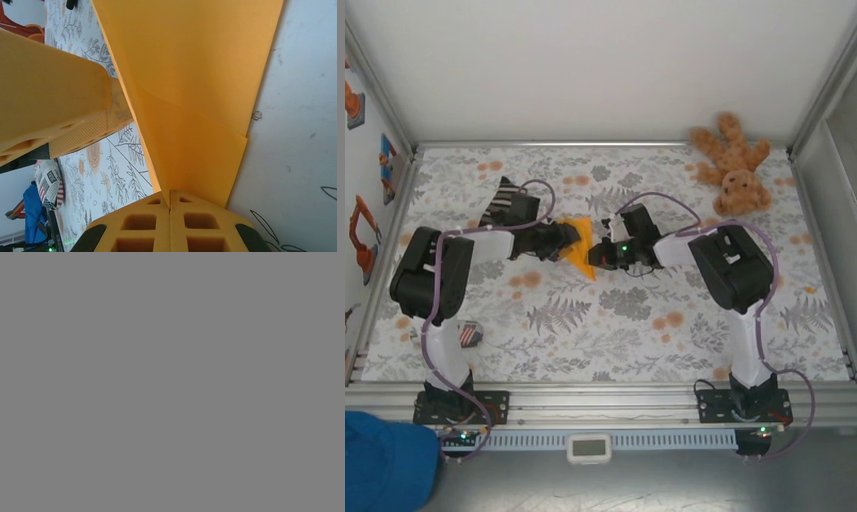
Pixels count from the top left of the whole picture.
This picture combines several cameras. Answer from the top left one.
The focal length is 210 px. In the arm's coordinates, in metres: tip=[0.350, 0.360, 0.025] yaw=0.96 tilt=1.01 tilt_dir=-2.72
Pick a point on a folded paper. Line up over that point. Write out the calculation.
Folded paper: pixel (195, 79)
Where the gripper would land: (185, 196)
Offset right in the image ≈ 0.015 m
Offset up in the image ≈ 0.052 m
Image right, in the arm's axes = (cos(yaw), sin(yaw)) = (cos(0.96), sin(0.96)) = (0.574, 0.819)
Image up, in the arm's axes = (-sin(yaw), cos(yaw)) = (-0.819, 0.574)
Move = offset right × image right + offset up × image up = 0.015 × (0.574, 0.819) + 0.052 × (-0.819, 0.574) = (-0.034, 0.042) m
New position = tip + move = (0.350, 0.360) + (-0.034, 0.042) = (0.316, 0.402) m
Distance to move = √((-0.034)² + 0.042²) = 0.054 m
Lined up before moving (within 0.02 m)? 0.054 ≥ 0.02, so no
